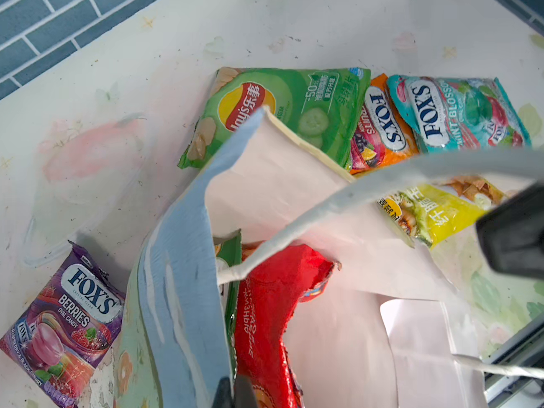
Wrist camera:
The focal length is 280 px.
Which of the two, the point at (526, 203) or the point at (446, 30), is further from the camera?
point at (446, 30)

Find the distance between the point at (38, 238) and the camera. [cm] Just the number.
36.8

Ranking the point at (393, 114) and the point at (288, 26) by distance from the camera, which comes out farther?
point at (288, 26)

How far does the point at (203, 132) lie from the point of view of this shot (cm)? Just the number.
36.5

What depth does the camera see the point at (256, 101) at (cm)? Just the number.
36.7

